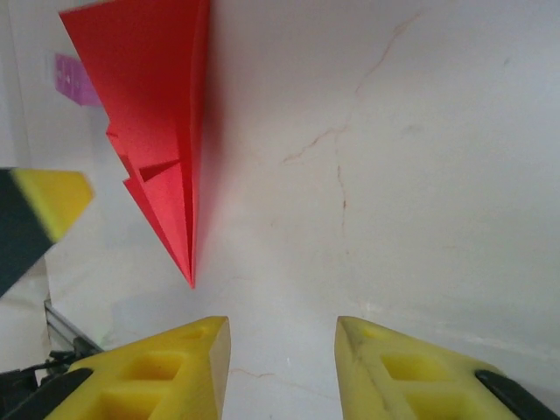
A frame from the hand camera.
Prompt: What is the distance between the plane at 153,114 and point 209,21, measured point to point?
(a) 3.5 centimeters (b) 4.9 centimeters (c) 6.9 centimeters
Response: c

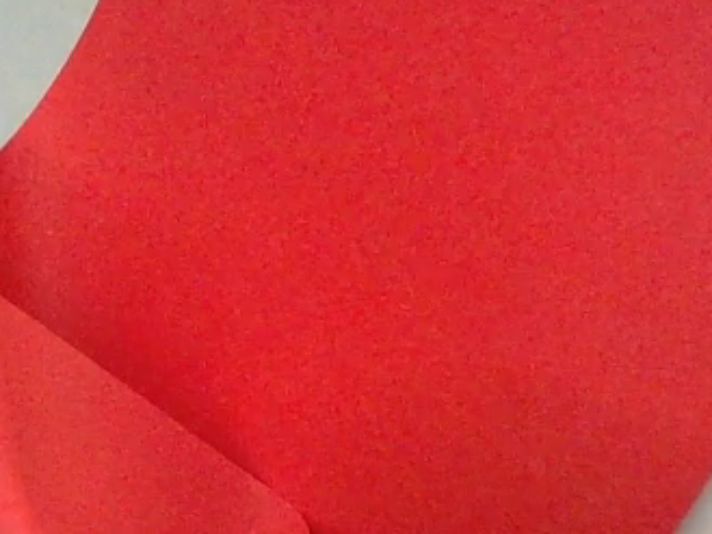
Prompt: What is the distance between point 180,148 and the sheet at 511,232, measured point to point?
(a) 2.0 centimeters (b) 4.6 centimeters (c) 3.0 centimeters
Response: b

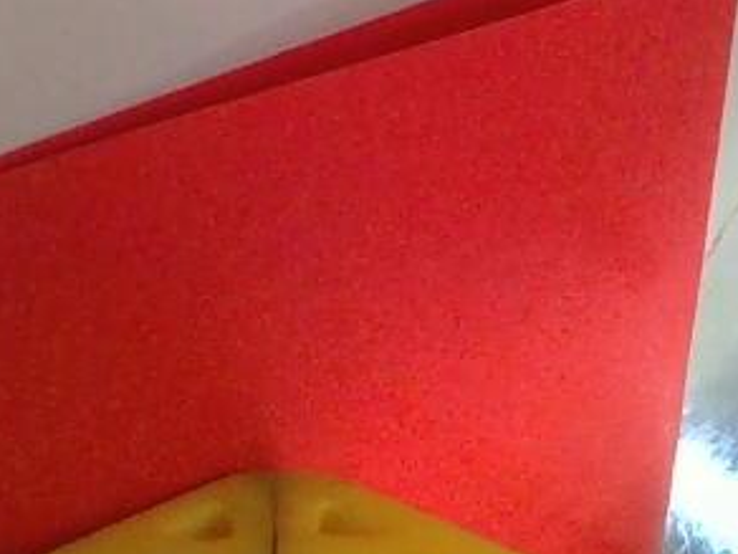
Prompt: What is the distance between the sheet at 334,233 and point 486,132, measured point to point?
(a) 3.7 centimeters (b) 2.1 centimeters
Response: b

